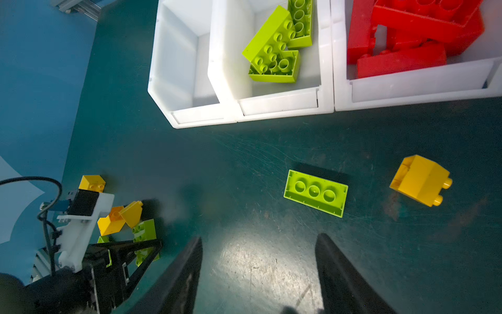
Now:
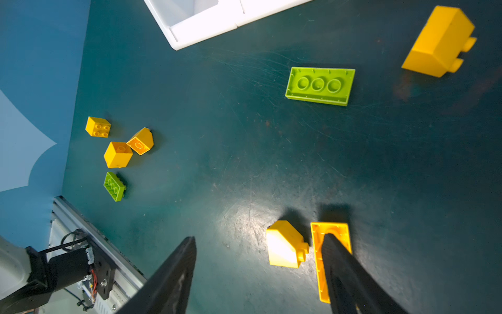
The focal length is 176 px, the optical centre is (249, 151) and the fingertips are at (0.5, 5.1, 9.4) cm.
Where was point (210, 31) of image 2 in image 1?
[210, 120]
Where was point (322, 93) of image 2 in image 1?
[319, 200]
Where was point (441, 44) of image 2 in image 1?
[423, 189]
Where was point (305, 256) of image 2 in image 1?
out of view
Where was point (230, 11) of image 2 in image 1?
[230, 110]
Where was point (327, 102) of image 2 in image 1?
[324, 211]
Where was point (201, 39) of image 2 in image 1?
[201, 124]
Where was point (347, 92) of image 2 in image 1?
[342, 205]
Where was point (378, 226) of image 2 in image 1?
out of view
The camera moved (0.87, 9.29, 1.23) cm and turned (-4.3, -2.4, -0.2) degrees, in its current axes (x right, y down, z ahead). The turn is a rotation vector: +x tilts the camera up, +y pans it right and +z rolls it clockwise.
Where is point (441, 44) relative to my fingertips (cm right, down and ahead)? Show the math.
Match in image 1: (423, 189)
Lens distortion: small
Without the rotation = (423, 189) rotated by (4.3, 2.4, 0.2) degrees = (436, 177)
Parallax in y = 177 - 44 = 133 px
Pixels from centre = 177 - 151 = 26 px
Depth = (focal length * move down - pixels from centre * move ahead) / parallax = (176 * 9.29 - 26 * 1.23) / 133 = (1635.04 - 31.98) / 133 = 1603.06 / 133 = 12.1 cm
Right of the camera ≈ 13.2 cm
Down from the camera ≈ -6.9 cm
From the fingertips = (right, down, depth) - fingertips = (13.2, -6.9, 12.1) - (0.5, 5.1, 9.4) = (12.7, -12.0, 2.7) cm
Would closing now pinch that exact spot? no
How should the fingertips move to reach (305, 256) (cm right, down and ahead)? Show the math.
Match in image 1: out of view, so can't triangulate
Depth by eye ≈ 16.9 cm
Right of the camera ≈ 5.3 cm
Down from the camera ≈ 9.5 cm
From the fingertips = (right, down, depth) - fingertips = (5.3, 9.5, 16.9) - (0.5, 5.1, 9.4) = (4.8, 4.4, 7.5) cm
Would closing now pinch that exact spot? no
